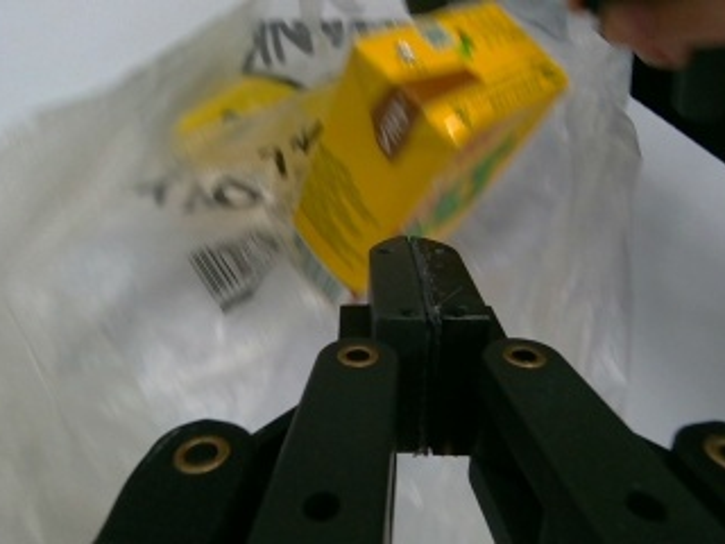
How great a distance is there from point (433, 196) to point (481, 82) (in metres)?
0.033

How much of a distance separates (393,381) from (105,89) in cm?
23.1

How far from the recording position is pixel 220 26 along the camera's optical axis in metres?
0.275

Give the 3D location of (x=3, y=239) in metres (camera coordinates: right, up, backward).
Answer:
(-0.136, 0.012, -0.184)

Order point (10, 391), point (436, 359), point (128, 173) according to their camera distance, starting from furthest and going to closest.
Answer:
point (128, 173)
point (10, 391)
point (436, 359)

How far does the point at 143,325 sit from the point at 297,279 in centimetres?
6.0

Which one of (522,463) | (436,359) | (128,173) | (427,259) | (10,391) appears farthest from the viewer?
(128,173)

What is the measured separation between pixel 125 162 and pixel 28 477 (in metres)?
0.123

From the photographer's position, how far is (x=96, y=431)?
0.509 ft

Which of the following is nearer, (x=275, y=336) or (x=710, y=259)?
(x=275, y=336)

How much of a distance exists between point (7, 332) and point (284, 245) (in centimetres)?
10.1

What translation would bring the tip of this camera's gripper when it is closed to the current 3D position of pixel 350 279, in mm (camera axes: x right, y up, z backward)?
(-14, -1, -71)

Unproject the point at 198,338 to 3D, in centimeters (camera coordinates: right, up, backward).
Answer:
(-6.1, -2.5, -18.3)

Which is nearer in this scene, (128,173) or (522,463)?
(522,463)

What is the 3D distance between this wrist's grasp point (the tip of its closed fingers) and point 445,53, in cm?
6.9

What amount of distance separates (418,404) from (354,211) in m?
0.089

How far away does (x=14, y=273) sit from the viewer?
178mm

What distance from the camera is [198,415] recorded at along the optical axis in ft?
0.557

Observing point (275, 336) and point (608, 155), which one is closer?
point (275, 336)

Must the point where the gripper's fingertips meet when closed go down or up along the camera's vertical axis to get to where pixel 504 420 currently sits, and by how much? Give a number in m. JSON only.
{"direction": "down", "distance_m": 0.018}

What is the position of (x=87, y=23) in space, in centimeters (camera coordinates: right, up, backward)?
(-14.2, 12.8, -25.0)

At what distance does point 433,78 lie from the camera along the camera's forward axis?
0.129 meters

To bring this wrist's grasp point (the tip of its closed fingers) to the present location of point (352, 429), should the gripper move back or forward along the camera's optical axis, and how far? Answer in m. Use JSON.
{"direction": "back", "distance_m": 0.052}

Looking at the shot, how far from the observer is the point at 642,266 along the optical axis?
276 mm

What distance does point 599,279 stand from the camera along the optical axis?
26.1 centimetres

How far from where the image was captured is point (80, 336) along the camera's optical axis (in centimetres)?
17.1

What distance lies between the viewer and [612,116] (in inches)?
12.68
